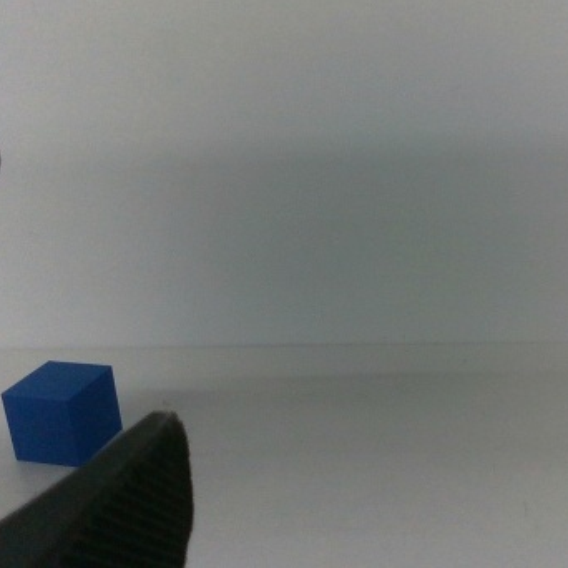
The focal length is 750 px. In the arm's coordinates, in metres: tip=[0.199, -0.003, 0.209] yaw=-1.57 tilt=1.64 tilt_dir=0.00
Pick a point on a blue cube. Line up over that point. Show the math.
Blue cube: at (62, 411)
Spot straight below the gripper: below the image
Error right in the image ≈ -0.217 m
Error up in the image ≈ 0.331 m
Image right, in the arm's axes = (cos(yaw), sin(yaw)) = (cos(-1.57), sin(-1.57)) = (0.001, -1.000)
Image up, in the arm's axes = (-sin(yaw), cos(yaw)) = (1.000, 0.001)
Move = error right · image right + error up · image up = -0.217 · (0.001, -1.000) + 0.331 · (1.000, 0.001) = (0.331, 0.217) m
New position = tip + move = (0.199, -0.003) + (0.331, 0.217) = (0.530, 0.214) m
Distance to move = √(0.331² + 0.217²) = 0.396 m
Lined up to begin with (within 0.02 m)? 0.396 ≥ 0.02, so no
